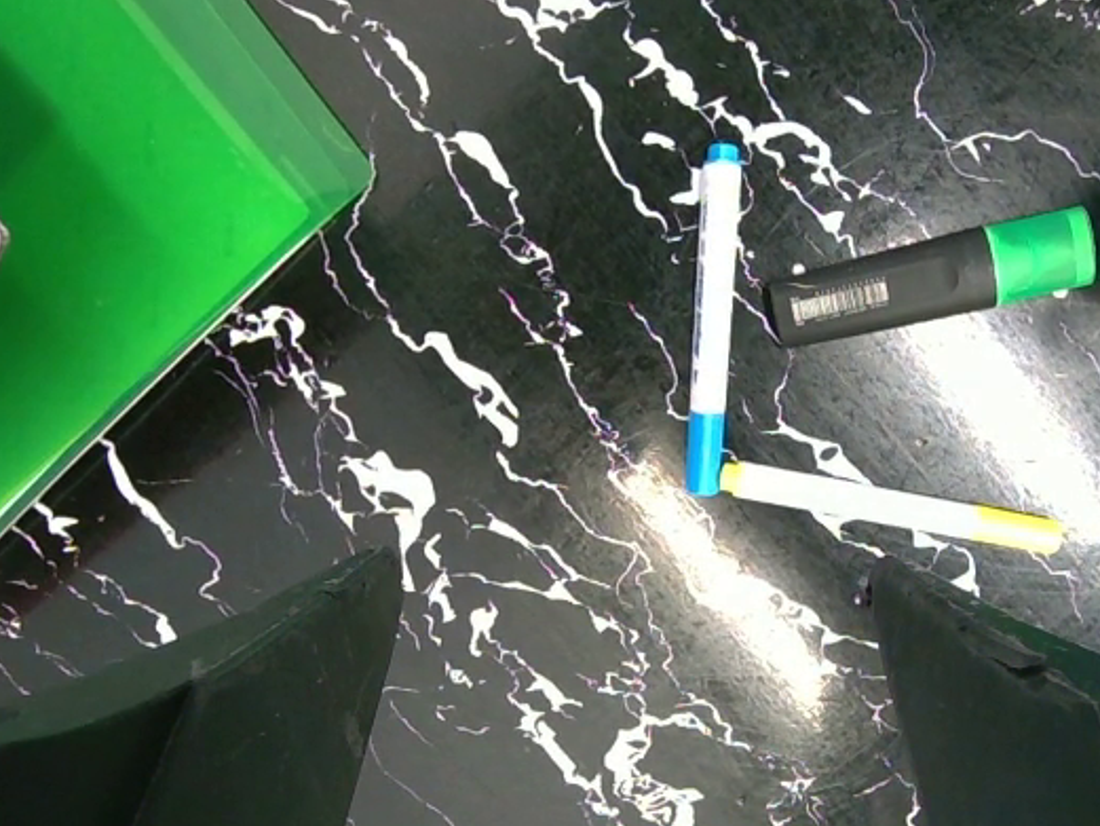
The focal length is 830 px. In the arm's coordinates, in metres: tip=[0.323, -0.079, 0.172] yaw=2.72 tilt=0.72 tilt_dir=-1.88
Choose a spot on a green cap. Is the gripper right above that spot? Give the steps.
Green cap: pixel (1046, 254)
Spot straight below the gripper: (685, 456)
Gap right in the image ≈ 0.118 m
Gap up in the image ≈ 0.070 m
Image right, in the arm's axes = (cos(yaw), sin(yaw)) = (cos(2.72), sin(2.72)) = (-0.912, 0.409)
Image up, in the arm's axes = (-sin(yaw), cos(yaw)) = (-0.409, -0.912)
Move = gap right · image right + gap up · image up = 0.118 · (-0.912, 0.409) + 0.070 · (-0.409, -0.912) = (-0.136, -0.016) m
Target = tip + move = (0.323, -0.079) + (-0.136, -0.016) = (0.187, -0.095) m
Distance to move = √((-0.136)² + (-0.016)²) = 0.137 m
Lined up (within 0.02 m)? 0.137 ≥ 0.02, so no
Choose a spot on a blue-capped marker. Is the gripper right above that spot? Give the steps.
Blue-capped marker: pixel (721, 176)
Spot straight below the gripper: (685, 456)
Gap right in the image ≈ 0.010 m
Gap up in the image ≈ 0.097 m
Image right, in the arm's axes = (cos(yaw), sin(yaw)) = (cos(2.72), sin(2.72)) = (-0.912, 0.409)
Image up, in the arm's axes = (-sin(yaw), cos(yaw)) = (-0.409, -0.912)
Move = gap right · image right + gap up · image up = 0.010 · (-0.912, 0.409) + 0.097 · (-0.409, -0.912) = (-0.049, -0.084) m
Target = tip + move = (0.323, -0.079) + (-0.049, -0.084) = (0.274, -0.163) m
Distance to move = √((-0.049)² + (-0.084)²) = 0.097 m
Lined up (within 0.02 m)? 0.097 ≥ 0.02, so no
